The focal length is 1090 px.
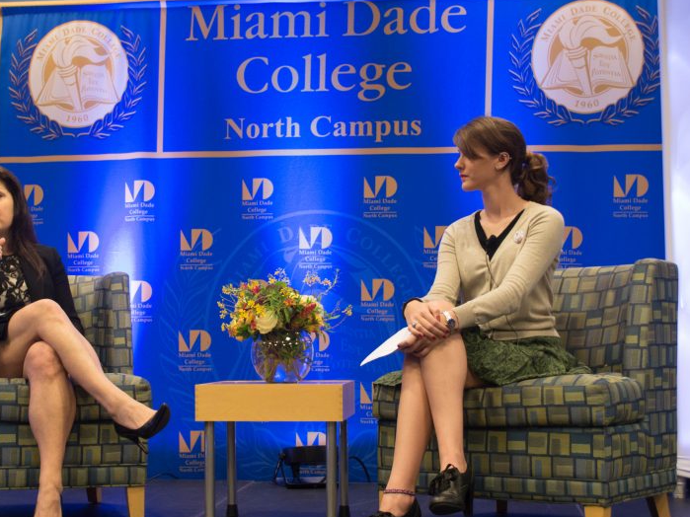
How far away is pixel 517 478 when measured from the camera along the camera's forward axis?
3043 mm

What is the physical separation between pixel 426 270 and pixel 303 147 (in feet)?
2.62

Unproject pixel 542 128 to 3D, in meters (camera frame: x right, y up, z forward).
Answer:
(0.88, 0.58, 4.89)

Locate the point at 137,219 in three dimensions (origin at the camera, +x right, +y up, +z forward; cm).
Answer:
(-96, 18, 500)

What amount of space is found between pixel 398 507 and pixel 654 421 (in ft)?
2.83

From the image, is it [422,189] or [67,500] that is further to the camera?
[422,189]

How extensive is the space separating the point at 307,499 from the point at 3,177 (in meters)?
1.65

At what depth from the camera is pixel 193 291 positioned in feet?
16.3

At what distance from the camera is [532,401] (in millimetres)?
3008

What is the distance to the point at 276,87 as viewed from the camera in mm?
5012

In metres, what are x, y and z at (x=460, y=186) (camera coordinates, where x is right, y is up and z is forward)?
(0.52, 0.32, 4.91)

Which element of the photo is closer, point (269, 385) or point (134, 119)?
point (269, 385)

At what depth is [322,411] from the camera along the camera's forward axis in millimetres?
3302

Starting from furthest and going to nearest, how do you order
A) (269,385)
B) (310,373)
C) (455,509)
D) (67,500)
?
(310,373)
(67,500)
(269,385)
(455,509)

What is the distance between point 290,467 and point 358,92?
171 centimetres

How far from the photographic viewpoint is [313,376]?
488 centimetres

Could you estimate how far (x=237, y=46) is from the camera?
16.5 ft

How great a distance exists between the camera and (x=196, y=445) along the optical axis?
16.2ft

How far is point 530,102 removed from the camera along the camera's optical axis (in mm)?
4899

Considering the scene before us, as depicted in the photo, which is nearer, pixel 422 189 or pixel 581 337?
pixel 581 337

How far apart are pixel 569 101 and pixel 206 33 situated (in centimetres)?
169

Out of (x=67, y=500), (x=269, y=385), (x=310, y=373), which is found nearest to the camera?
(x=269, y=385)

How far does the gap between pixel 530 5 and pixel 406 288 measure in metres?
1.40
